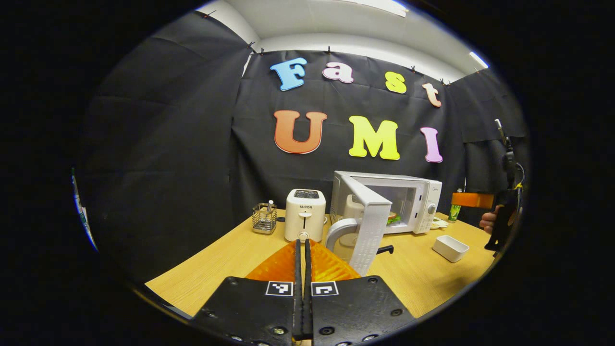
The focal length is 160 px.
- If I'm looking through this camera, how far away is the sandwich near (x=393, y=218)?
A: 18.8 inches
B: 32.8 inches
C: 57.5 inches
D: 100.6 inches
- A
- What distance separates the white toaster near (x=305, y=213) from the camera?
A: 14.8 inches
B: 25.4 inches
- A
- Determine whether pixel (x=348, y=158) is located at a distance greater than 40 inches from the camera.
A: Yes
B: No
- B
- Say the depth of pixel (x=317, y=178).
A: 31.9 inches
B: 65.9 inches
- A
- What is the true 3D distance from the white toaster near (x=305, y=213) to the sandwich near (x=393, y=218)?
A: 101.2 inches
B: 26.5 inches
C: 13.6 inches
D: 51.8 inches
- C
- Please determine how far apart pixel (x=395, y=104) and pixel (x=317, y=178) are.
A: 20.8 inches
B: 14.3 inches
C: 30.2 inches
- C
- Distance, pixel (x=325, y=182) to pixel (x=348, y=158)?
A: 13.2 inches
B: 22.2 inches
C: 4.6 inches
D: 7.8 inches
- D
